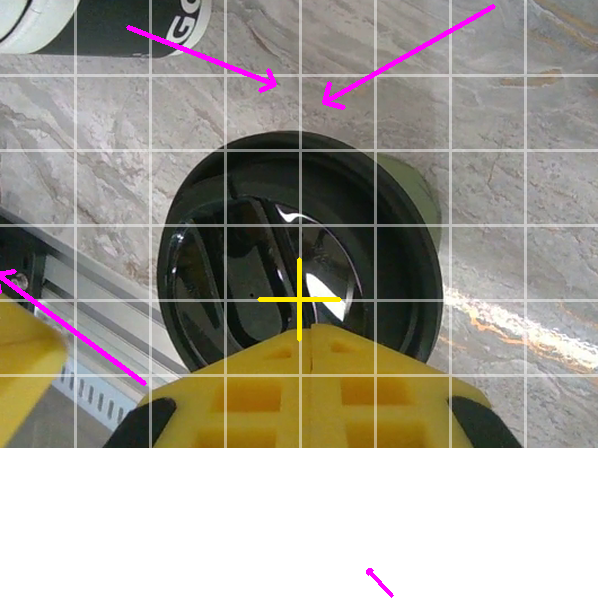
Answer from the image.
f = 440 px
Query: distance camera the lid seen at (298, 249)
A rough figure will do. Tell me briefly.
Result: About 4 inches from the camera.
